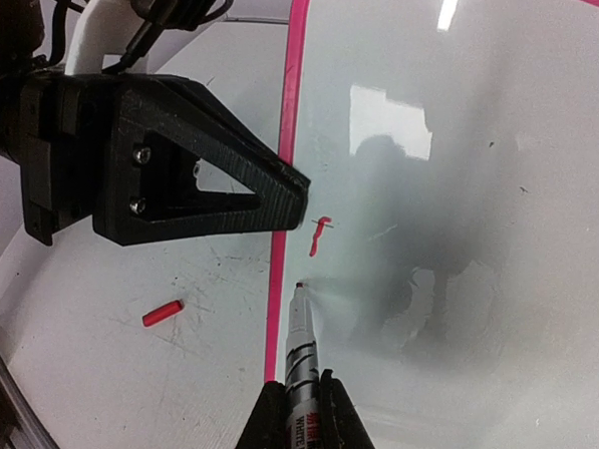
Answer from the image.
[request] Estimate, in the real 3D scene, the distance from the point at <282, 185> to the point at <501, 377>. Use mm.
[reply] 122 mm or so.
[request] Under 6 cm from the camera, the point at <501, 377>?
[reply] no
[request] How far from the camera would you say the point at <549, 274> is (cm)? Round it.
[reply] The camera is 10 cm from the point at <549, 274>.
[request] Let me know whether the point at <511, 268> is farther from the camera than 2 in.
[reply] yes
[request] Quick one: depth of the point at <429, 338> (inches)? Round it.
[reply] Roughly 5 in.
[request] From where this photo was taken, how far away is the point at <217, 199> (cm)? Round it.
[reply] Roughly 14 cm from the viewpoint.
